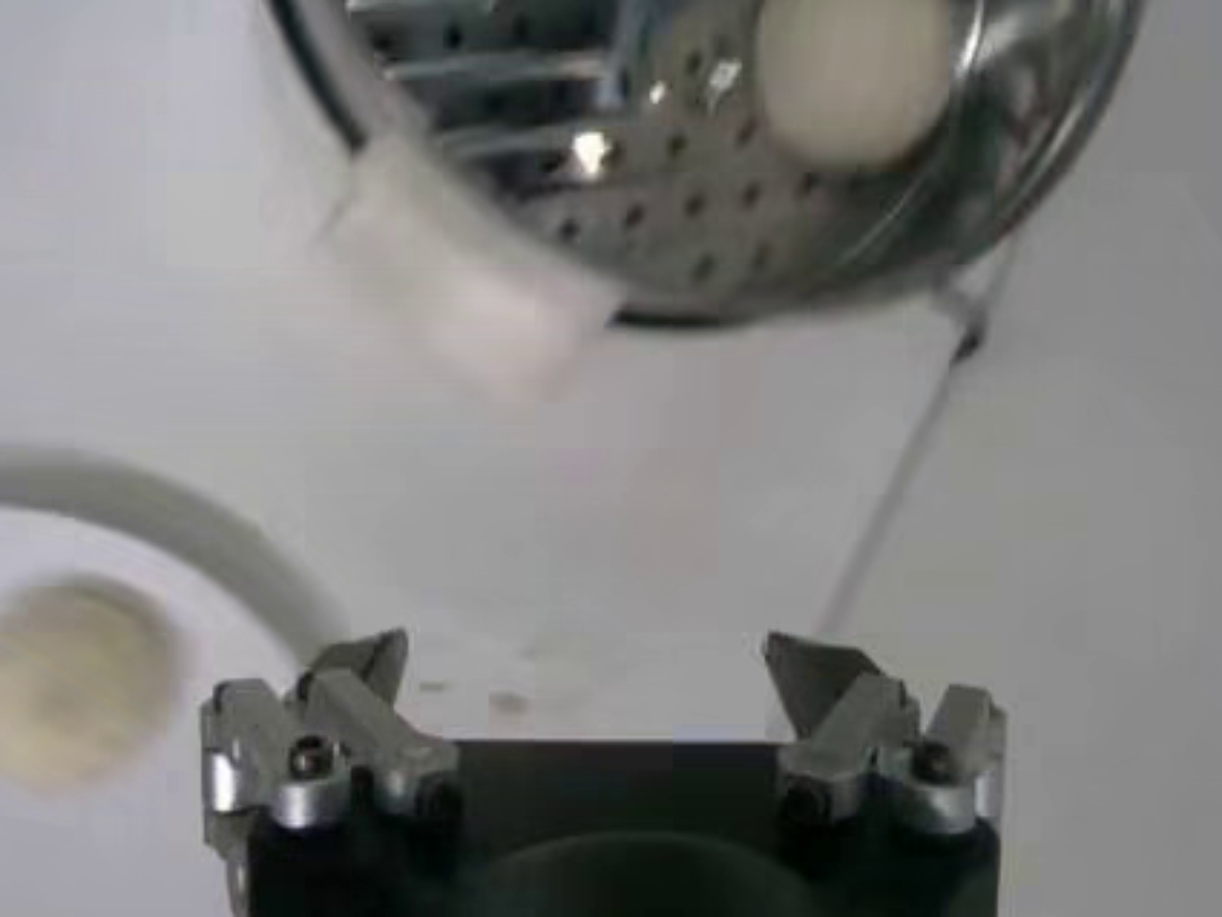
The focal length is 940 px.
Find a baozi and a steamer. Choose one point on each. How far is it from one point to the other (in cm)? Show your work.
Baozi: pixel (852, 44), depth ≈ 31.8 cm
Steamer: pixel (481, 12), depth ≈ 31.6 cm
Gap across the image ≈ 12.6 cm
Depth gap = 31.8 - 31.6 = 0.2 cm
Straight-line distance = √(gap across the image² + depth gap²) = √(12.6² + 0.2²) = 12.6 cm
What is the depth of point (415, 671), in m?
0.471
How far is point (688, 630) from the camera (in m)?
0.516
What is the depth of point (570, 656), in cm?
49.6
